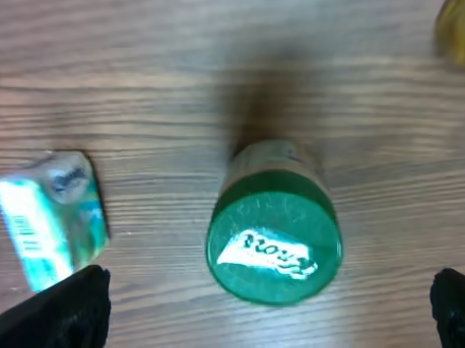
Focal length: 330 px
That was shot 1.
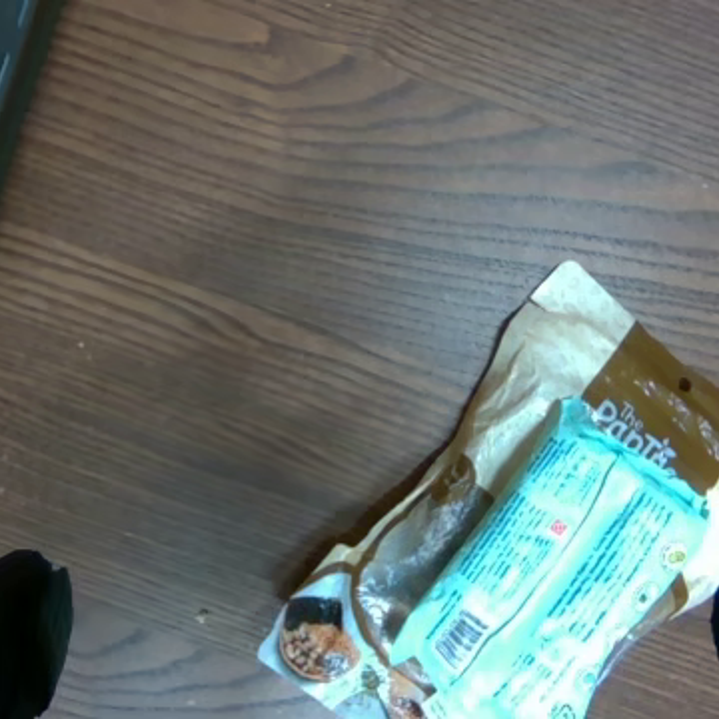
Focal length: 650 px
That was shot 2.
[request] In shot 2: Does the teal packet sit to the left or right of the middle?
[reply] right
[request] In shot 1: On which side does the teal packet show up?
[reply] left
